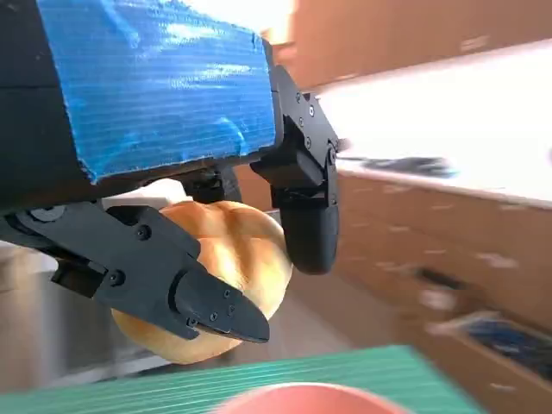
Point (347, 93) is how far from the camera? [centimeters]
271.6 cm.
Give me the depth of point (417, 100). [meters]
Point (417, 100) sits about 2.144 m away.
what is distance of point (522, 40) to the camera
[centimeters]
I'd say 154.0 cm.
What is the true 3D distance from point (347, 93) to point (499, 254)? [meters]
I'd say 1.670 m.
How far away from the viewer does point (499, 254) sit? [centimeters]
About 161.5 cm from the camera.
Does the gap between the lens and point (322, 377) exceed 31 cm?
yes
